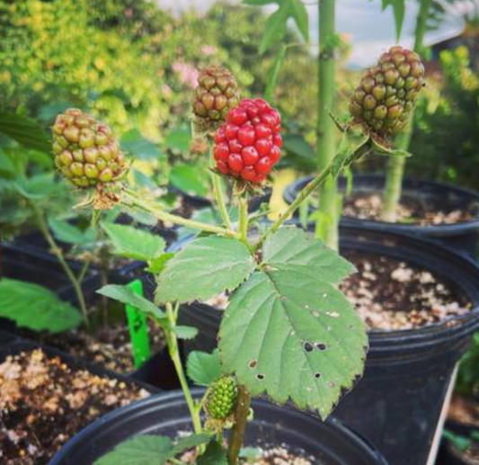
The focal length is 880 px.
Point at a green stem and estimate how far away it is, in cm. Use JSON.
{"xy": [180, 368], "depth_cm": 36.1}
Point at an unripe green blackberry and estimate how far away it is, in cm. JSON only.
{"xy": [388, 92], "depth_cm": 26.6}
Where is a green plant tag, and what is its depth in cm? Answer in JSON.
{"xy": [137, 328], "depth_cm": 49.7}
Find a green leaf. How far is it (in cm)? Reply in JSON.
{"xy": [295, 327], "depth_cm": 26.3}
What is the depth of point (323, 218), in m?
0.502
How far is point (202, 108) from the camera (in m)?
0.285
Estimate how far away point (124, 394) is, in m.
0.473
